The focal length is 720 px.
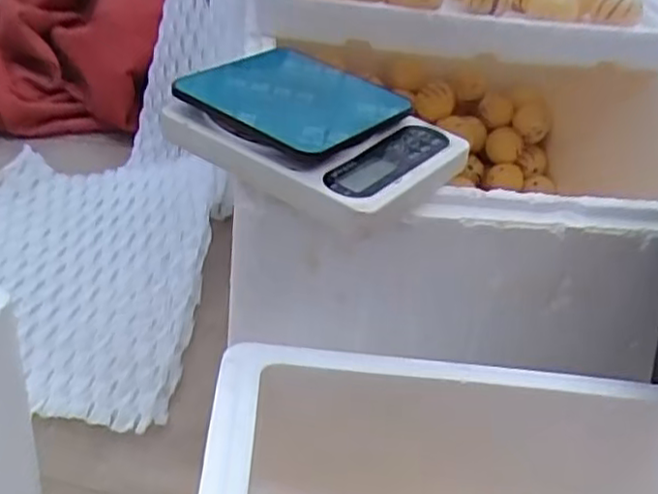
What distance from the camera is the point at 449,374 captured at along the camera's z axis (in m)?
0.437

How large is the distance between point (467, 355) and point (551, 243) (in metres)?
0.108

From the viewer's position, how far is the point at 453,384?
43.1cm

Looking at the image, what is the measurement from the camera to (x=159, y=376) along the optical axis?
2.281 ft

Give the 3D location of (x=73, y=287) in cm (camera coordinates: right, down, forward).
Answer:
(-27.3, 4.3, 76.7)

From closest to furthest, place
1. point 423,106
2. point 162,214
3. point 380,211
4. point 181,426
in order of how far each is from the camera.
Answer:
point 380,211 < point 181,426 < point 162,214 < point 423,106

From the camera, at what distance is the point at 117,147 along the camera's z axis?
3.482ft

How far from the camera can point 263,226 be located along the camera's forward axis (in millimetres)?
465

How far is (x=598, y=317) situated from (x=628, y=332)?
0.027m

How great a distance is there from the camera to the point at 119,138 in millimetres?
1061

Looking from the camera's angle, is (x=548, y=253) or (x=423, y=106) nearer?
(x=548, y=253)

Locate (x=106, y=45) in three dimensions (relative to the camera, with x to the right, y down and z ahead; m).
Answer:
(-0.317, -0.288, 1.026)

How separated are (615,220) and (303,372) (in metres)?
0.239

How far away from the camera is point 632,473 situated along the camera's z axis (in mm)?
451

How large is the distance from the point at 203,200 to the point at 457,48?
361 mm

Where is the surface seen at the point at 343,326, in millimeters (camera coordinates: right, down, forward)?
(10, 58, 519)

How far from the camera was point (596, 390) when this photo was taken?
443 mm

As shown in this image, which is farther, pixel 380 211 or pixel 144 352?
pixel 144 352

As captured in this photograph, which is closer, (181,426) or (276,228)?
(276,228)

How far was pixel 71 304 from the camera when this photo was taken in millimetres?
761

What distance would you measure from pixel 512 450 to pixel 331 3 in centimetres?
41.0

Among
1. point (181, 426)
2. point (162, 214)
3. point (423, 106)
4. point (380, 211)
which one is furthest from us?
point (423, 106)

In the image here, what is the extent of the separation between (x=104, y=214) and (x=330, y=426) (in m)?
0.516
